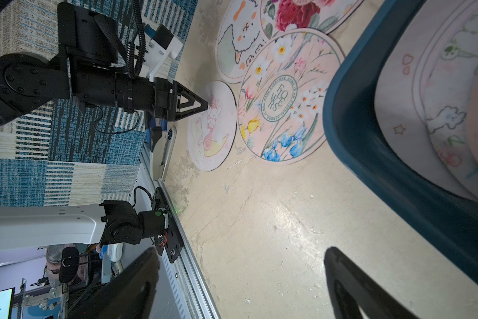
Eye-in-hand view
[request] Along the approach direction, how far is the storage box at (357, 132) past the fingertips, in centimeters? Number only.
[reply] 9.8
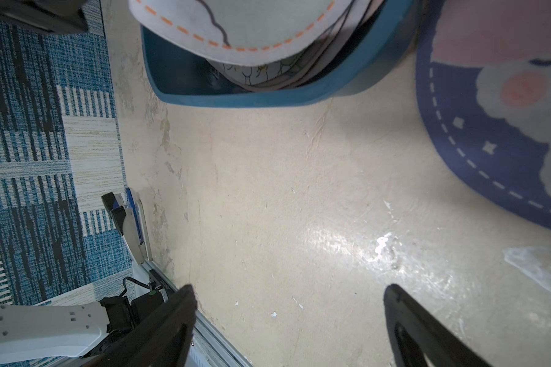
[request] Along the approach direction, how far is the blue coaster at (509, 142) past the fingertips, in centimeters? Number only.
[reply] 4.4
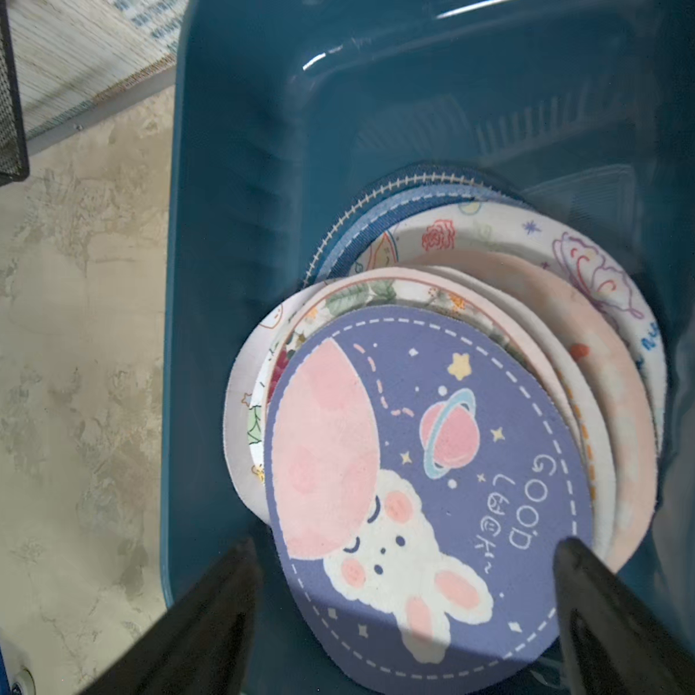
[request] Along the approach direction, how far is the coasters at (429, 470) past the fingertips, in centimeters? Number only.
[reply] 7.6
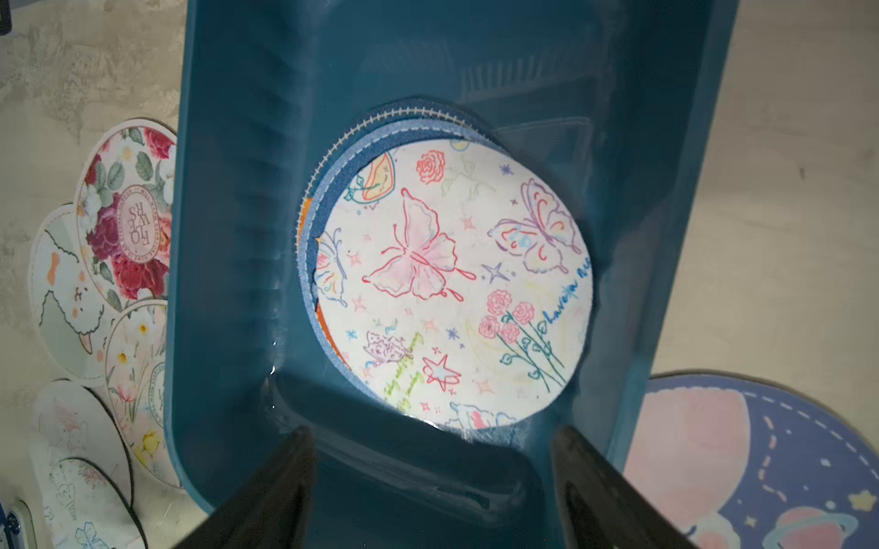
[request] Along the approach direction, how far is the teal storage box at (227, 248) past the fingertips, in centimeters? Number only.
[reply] 13.0
